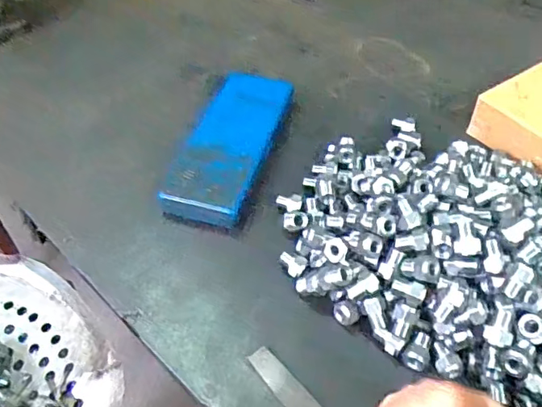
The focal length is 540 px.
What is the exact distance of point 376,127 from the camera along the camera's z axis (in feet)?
2.274

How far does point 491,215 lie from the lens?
490 mm

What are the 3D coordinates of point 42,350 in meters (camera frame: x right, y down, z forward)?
(-0.226, 0.144, 0.536)

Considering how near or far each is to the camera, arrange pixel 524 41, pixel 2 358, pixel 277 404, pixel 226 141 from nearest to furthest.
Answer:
pixel 277 404, pixel 2 358, pixel 226 141, pixel 524 41

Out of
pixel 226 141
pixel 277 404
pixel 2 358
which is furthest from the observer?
pixel 226 141

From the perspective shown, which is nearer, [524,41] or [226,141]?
[226,141]

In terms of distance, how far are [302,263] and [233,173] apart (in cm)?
13.7

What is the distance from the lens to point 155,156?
734 mm

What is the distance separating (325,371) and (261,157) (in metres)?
0.245

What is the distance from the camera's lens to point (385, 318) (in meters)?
0.487

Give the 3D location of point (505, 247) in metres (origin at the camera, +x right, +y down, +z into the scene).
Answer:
(0.201, 0.038, 0.466)

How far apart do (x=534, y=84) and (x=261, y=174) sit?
0.363 meters

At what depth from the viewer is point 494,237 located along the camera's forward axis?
0.472 metres

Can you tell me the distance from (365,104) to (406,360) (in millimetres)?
363

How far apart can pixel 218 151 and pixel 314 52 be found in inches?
11.02

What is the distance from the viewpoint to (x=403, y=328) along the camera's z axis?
476 mm

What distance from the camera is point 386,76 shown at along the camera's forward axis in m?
0.780

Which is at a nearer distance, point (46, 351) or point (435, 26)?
point (46, 351)

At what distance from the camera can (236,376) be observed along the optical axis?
476 mm

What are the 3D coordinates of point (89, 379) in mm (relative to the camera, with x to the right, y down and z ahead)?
(-169, 164, 505)

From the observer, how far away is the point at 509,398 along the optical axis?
0.455m

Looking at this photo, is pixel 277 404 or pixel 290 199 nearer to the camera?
pixel 277 404

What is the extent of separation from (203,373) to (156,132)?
1.239ft
